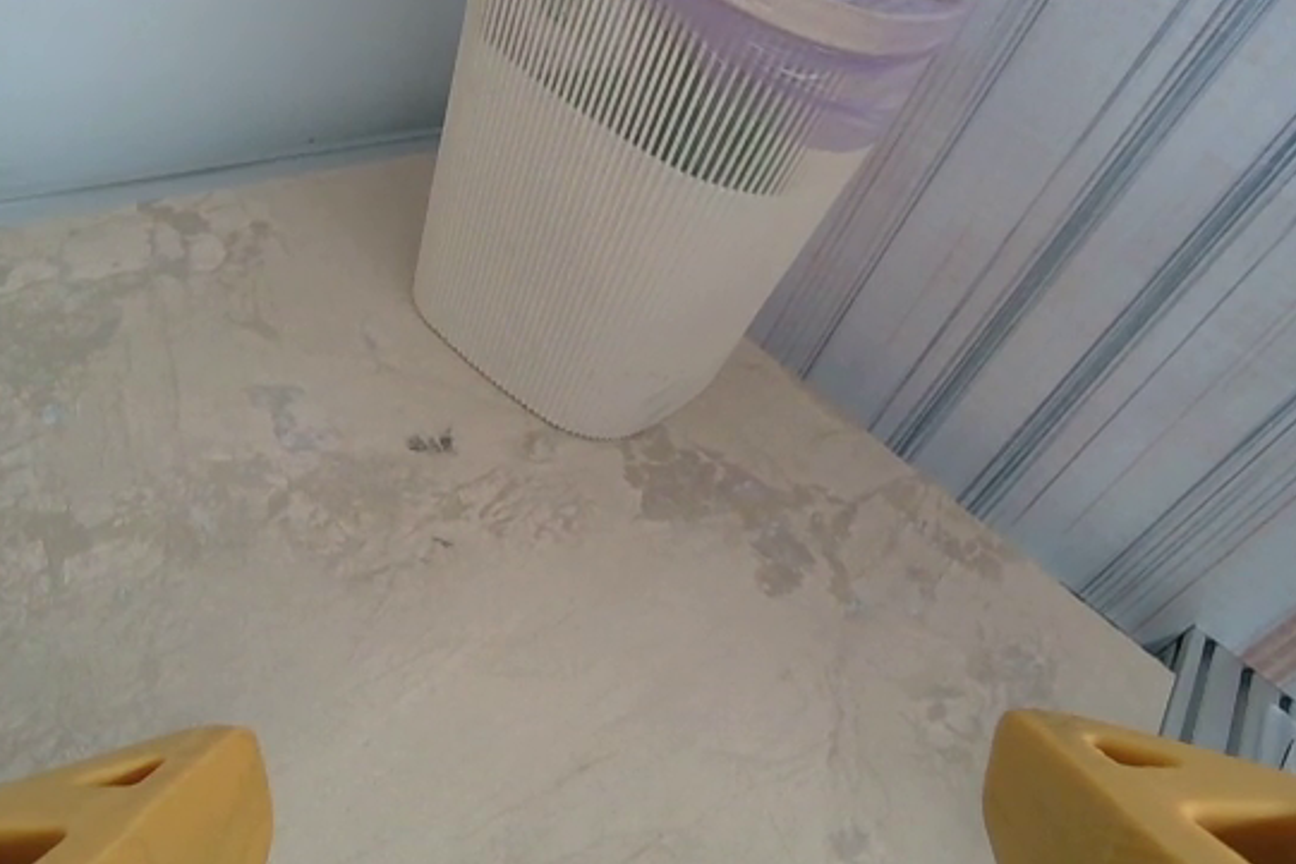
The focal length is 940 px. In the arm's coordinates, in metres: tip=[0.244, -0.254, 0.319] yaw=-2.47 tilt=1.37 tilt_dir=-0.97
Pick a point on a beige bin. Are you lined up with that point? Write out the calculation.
Beige bin: at (628, 195)
Spot straight below the gripper: below the picture
Gap right in the picture ≈ 0.047 m
Gap up in the picture ≈ 0.395 m
Picture right, in the arm's axes = (cos(yaw), sin(yaw)) = (cos(-2.47), sin(-2.47)) = (-0.783, -0.622)
Picture up, in the arm's axes = (-sin(yaw), cos(yaw)) = (0.622, -0.783)
Move = gap right * picture right + gap up * picture up = 0.047 * (-0.783, -0.622) + 0.395 * (0.622, -0.783) = (0.209, -0.339) m
Target = tip + move = (0.244, -0.254) + (0.209, -0.339) = (0.453, -0.593) m
Distance to move = sqrt(0.209^2 + (-0.339)^2) = 0.398 m
Lined up (within 0.02 m)? 0.398 >= 0.02, so no
